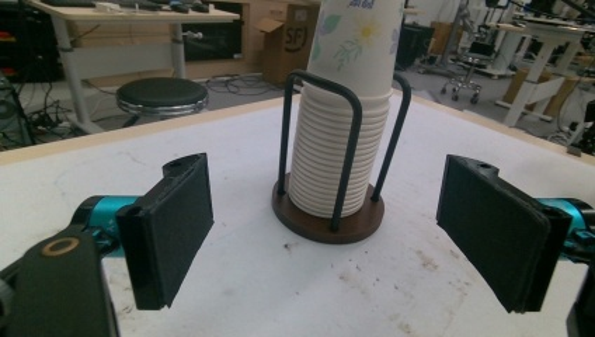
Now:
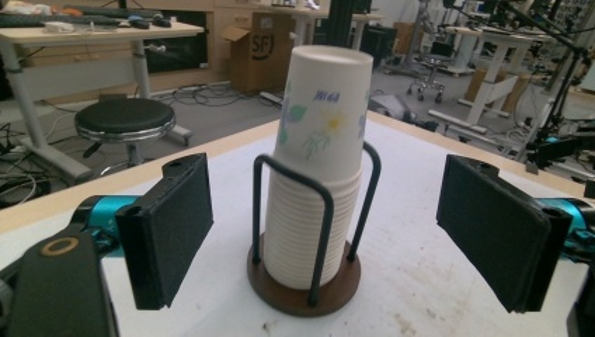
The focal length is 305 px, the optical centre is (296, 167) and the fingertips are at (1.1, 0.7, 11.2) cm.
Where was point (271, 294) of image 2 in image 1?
[294, 219]
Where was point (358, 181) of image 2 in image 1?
[388, 105]
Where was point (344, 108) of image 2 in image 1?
[378, 16]
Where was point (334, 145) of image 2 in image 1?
[366, 56]
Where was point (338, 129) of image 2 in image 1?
[371, 39]
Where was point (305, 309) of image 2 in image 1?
[326, 233]
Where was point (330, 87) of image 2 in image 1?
out of view
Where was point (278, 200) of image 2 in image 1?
[307, 119]
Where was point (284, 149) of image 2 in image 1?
[316, 63]
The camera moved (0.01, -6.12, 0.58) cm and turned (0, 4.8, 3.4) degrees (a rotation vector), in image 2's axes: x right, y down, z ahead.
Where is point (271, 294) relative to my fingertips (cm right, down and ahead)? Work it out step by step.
In image 1: (294, 219)
Lens distortion: small
With the camera's turn undone = (294, 219) rotated by (0, -4.8, -3.4) degrees = (271, 220)
Parallax in y = 220 - 294 = -74 px
Pixels from centre = 220 - 167 = 53 px
Depth = (focal length * move down - pixels from centre * move ahead) / parallax = (305 * (-6.12) - 53 * 0.58) / (-74) = (-1866.6 - 30.74) / (-74) = -1897.34 / (-74) = 25.6 cm
Right of the camera = (x - centre x) * depth / focal length = (271 - 296) * 25.6 / 305 = -2.1 cm
Down from the camera = (y - centre y) * depth / focal length = (294 - 167) * 25.6 / 305 = 10.7 cm
Offset = (right, down, depth) - fingertips = (-2.1, 10.7, 25.6) - (1.1, 0.7, 11.2) = (-3.2, 10.0, 14.4) cm
Between the fingers? no
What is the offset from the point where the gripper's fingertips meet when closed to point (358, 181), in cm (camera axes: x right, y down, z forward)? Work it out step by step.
In image 1: (388, 105)
Lens distortion: small
With the camera's turn undone = (388, 105) rotated by (0, -4.8, -3.4) degrees = (357, 102)
Parallax in y = 102 - 181 = -79 px
Pixels from centre = 102 - 167 = -65 px
Depth = (focal length * move down - pixels from centre * move ahead) / parallax = (305 * (-6.12) - (-65) * 0.58) / (-79) = (-1866.6 - (-37.7)) / (-79) = -1828.9 / (-79) = 23.2 cm
Right of the camera = (x - centre x) * depth / focal length = (358 - 296) * 23.2 / 305 = 4.7 cm
Down from the camera = (y - centre y) * depth / focal length = (181 - 167) * 23.2 / 305 = 1.1 cm
Offset = (right, down, depth) - fingertips = (4.7, 1.1, 23.2) - (1.1, 0.7, 11.2) = (3.6, 0.4, 12.0) cm
Between the fingers? no
